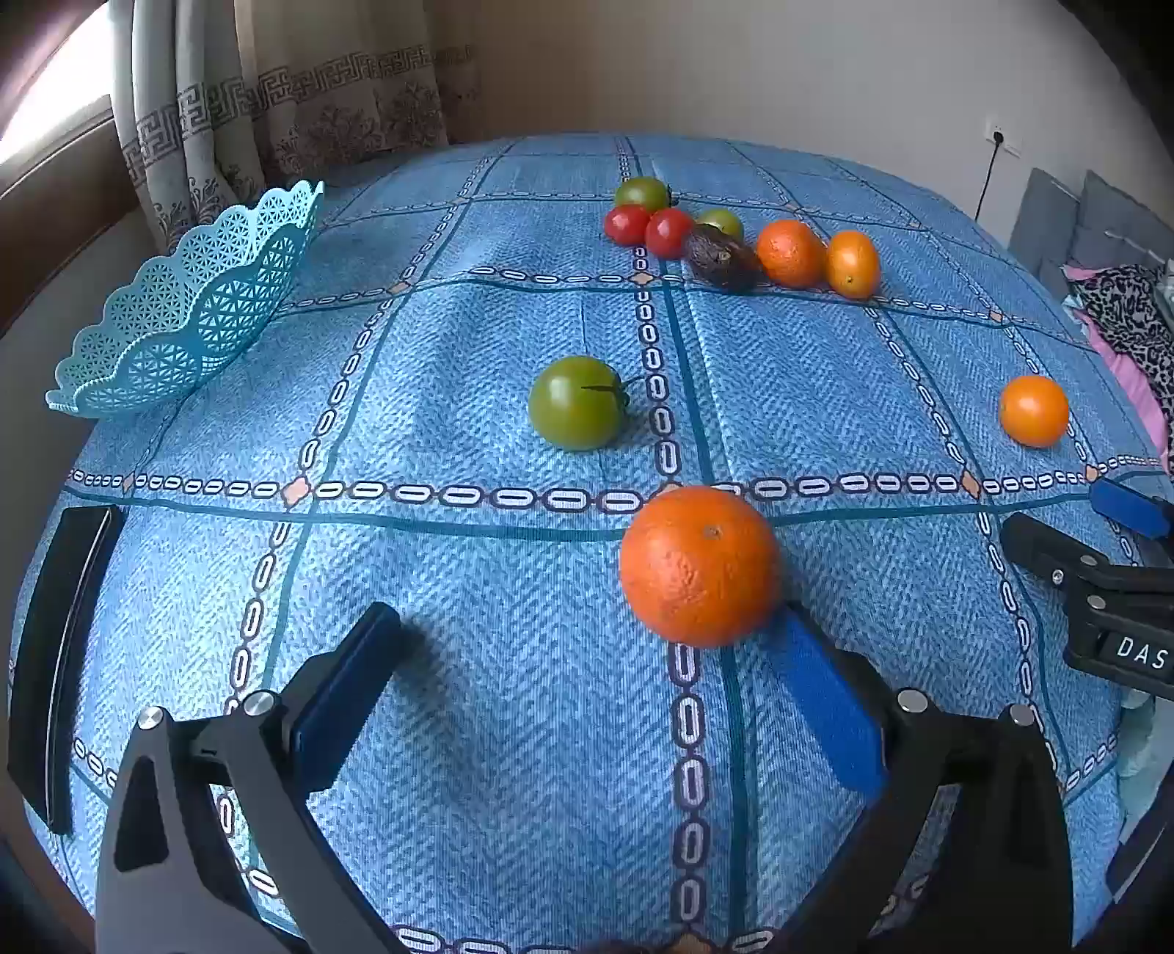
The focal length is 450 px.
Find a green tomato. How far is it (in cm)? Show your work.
Position in the image: (577, 398)
Endpoints: (528, 403), (627, 403)
Size in the image = 627 - 528 = 99 px
True size ≈ 3.0 cm
Depth = focal length * true size / size in the image = 450 * 3.0 / 99 = 13.6 cm
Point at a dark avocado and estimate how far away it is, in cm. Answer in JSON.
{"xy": [719, 260], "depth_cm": 18.4}
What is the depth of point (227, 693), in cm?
9.2
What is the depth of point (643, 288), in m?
0.200
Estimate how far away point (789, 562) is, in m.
0.118
